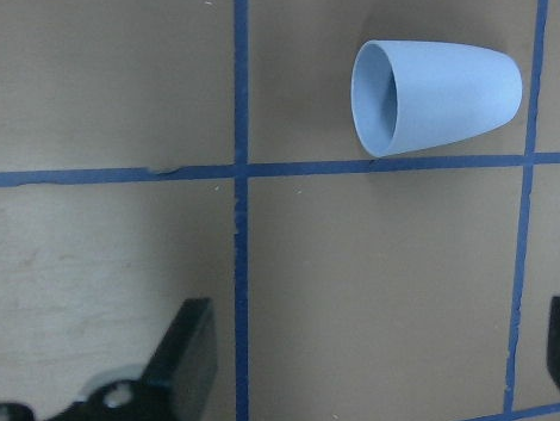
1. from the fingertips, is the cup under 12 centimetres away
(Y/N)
N
